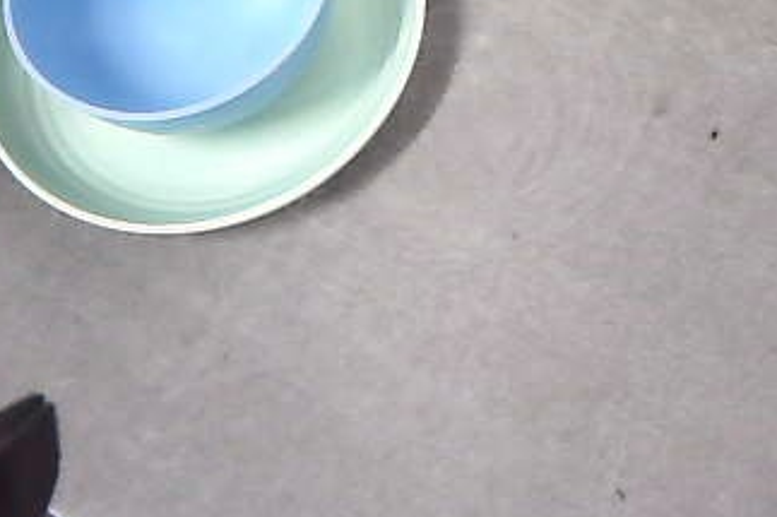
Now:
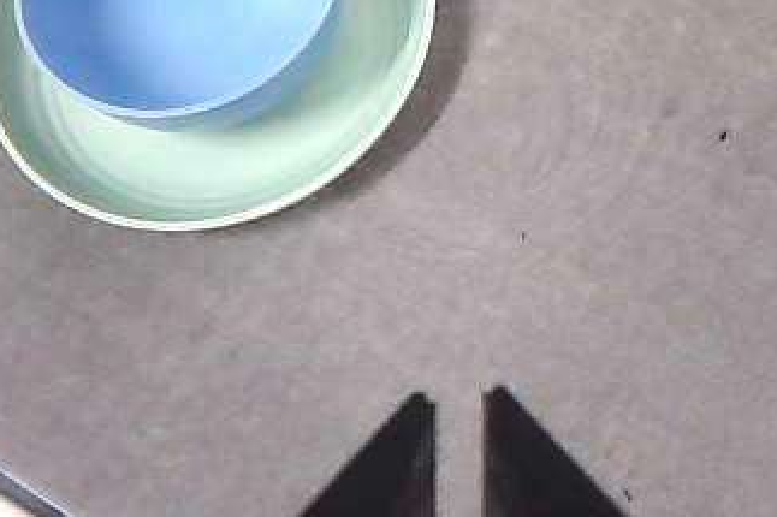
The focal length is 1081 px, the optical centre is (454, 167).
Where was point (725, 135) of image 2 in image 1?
[715, 134]
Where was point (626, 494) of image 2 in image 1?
[619, 493]
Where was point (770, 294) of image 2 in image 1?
[762, 292]
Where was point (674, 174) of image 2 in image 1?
[666, 173]
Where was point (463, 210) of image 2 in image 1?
[454, 210]
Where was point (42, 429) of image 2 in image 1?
hidden
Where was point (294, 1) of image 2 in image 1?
[285, 2]
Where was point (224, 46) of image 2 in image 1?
[215, 49]
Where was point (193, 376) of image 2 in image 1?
[186, 379]
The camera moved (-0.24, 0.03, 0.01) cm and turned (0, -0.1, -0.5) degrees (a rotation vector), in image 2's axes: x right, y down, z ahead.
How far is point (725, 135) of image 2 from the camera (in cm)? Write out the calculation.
Match in image 1: (715, 134)
Lens distortion: small
Without the rotation = (715, 134) rotated by (0, 0.1, 0.5) degrees = (717, 136)
Disparity in x = 717 - 725 = -8 px, too small to triangulate
Estimated depth ≈ 44.4 cm
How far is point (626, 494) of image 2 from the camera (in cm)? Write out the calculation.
Match in image 1: (619, 493)
Lens distortion: small
Without the rotation = (619, 493) rotated by (0, 0.1, 0.5) degrees = (618, 495)
Disparity in x = 618 - 626 = -8 px, too small to triangulate
Estimated depth ≈ 39.6 cm
